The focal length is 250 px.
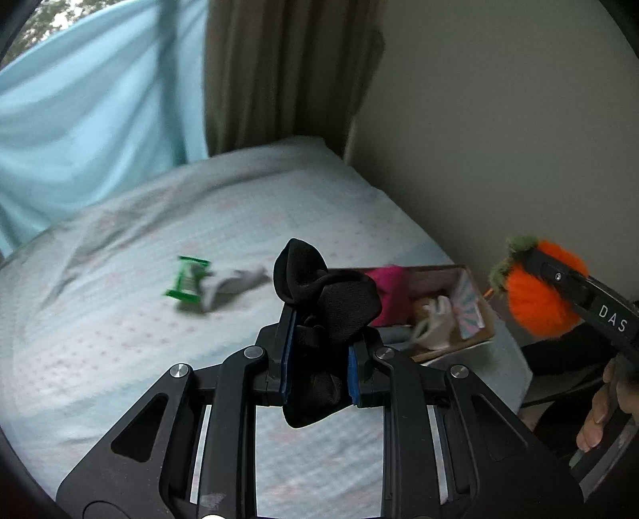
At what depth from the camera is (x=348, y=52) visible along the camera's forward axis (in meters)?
0.61

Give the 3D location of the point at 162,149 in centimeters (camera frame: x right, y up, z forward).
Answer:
(-55.7, 35.4, 68.9)

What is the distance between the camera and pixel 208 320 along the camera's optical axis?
396 mm

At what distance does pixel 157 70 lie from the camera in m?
0.47

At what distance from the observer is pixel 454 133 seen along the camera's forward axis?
554 mm

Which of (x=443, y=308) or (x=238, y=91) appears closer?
(x=443, y=308)

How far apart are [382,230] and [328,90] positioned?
0.52 meters

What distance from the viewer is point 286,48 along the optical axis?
526 mm

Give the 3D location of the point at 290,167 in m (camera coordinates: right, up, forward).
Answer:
(-0.083, 0.238, 0.679)

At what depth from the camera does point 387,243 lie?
0.57 metres

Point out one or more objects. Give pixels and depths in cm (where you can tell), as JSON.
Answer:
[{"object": "open cardboard box", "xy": [475, 315], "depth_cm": 40.7}, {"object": "light blue cloth", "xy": [88, 119]}, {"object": "bed", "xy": [120, 319], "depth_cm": 34.9}, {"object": "black cloth", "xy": [325, 295], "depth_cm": 10.1}, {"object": "wall", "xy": [499, 139], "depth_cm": 45.0}, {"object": "green packet", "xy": [185, 283], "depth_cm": 41.2}]

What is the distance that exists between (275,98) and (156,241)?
52.7 cm

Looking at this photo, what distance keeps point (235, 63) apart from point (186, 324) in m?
0.61

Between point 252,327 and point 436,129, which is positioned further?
point 436,129

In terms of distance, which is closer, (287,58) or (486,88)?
(486,88)

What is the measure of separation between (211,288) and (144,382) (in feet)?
0.74

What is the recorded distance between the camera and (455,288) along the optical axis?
1.538ft

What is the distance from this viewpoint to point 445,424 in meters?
0.05
